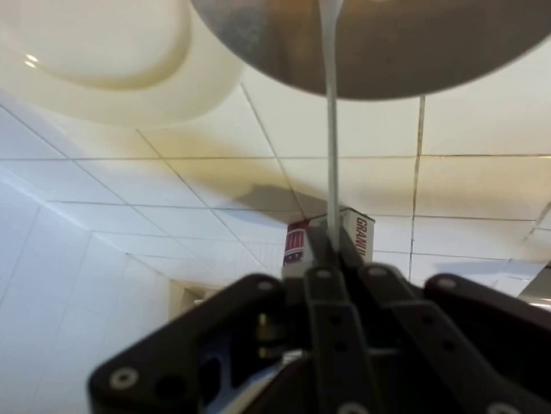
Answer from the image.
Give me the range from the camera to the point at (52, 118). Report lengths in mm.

It's about 359 millimetres away.

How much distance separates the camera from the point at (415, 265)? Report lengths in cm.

Close to 55 centimetres.

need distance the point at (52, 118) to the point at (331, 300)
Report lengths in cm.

34 centimetres or so.

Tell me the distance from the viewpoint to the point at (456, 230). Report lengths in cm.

44 centimetres, roughly.

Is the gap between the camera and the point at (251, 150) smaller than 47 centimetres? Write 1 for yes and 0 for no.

1

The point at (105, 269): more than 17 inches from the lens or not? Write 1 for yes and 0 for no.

1

